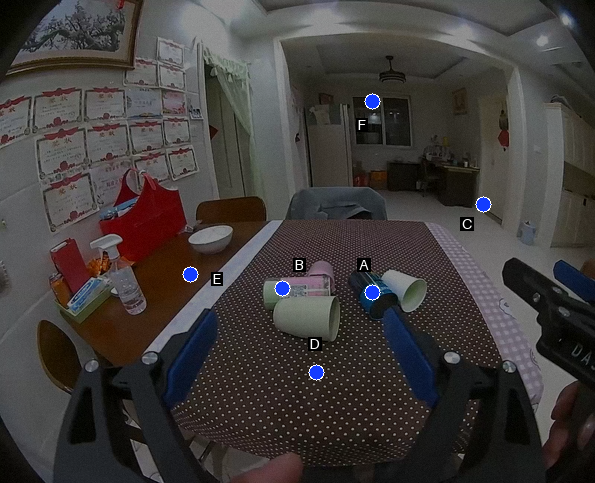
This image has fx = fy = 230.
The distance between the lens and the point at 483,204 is 119.7 in.
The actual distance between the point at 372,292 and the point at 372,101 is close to 204.9 in.
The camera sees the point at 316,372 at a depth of 12.5 in.
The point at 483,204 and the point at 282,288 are 169.5 in apart.
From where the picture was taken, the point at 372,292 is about 15.8 in away.
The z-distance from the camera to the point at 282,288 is 17.2 in.
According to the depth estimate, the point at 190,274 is 25.0 in from the camera.
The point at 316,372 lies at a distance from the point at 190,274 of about 19.3 in.
